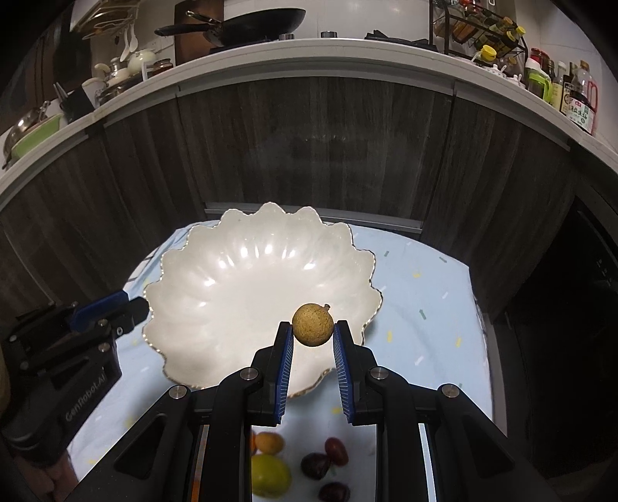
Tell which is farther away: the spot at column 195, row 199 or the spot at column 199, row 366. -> The spot at column 195, row 199 is the farther one.
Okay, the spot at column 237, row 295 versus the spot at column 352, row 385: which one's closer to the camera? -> The spot at column 352, row 385 is nearer.
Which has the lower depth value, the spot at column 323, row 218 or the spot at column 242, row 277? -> The spot at column 242, row 277, by the look of it.
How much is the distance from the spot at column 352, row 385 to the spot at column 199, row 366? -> Roughly 0.218 m.
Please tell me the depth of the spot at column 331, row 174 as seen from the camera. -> Maybe 0.489 m.
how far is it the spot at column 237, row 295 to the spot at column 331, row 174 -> About 0.328 m apart.
